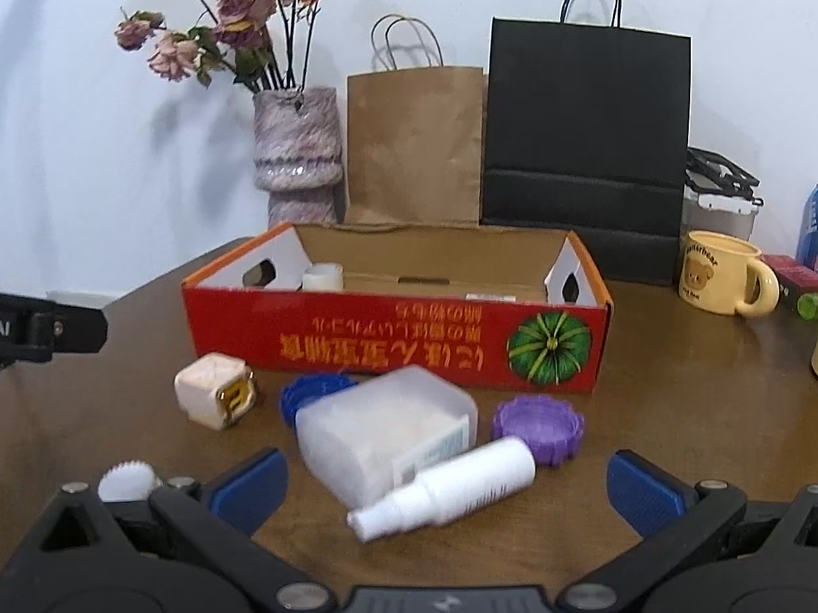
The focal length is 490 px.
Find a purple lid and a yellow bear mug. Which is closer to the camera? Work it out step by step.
Purple lid: pixel (548, 425), depth ≈ 28.5 cm
Yellow bear mug: pixel (724, 273), depth ≈ 49.3 cm
Comparison: 28.5 < 49.3
Answer: purple lid
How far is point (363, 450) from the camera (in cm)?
23.3
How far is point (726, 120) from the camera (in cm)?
58.7
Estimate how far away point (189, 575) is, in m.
0.054
